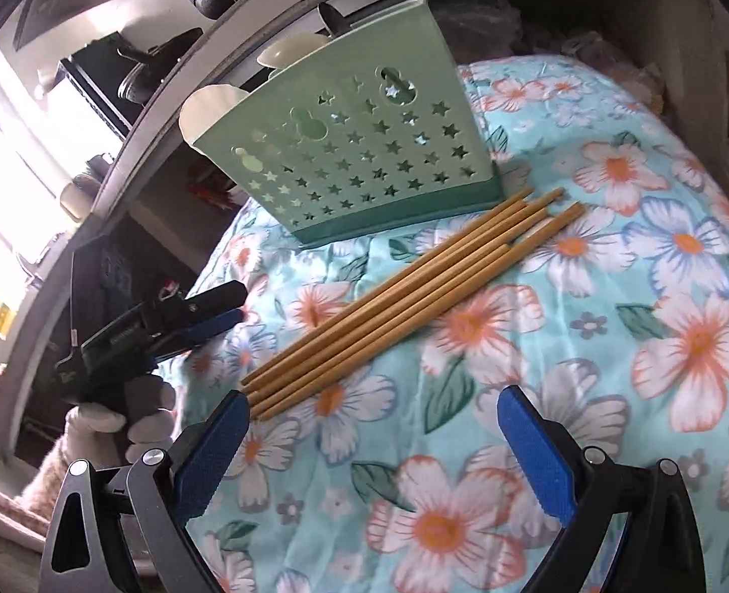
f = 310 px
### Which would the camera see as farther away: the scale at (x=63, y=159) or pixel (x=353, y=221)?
No scale visible.

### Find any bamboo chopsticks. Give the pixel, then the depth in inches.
(x=404, y=296), 6.9 inches

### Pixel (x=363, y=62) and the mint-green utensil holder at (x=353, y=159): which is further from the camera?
mint-green utensil holder at (x=353, y=159)

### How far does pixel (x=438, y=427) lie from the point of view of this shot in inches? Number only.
5.0

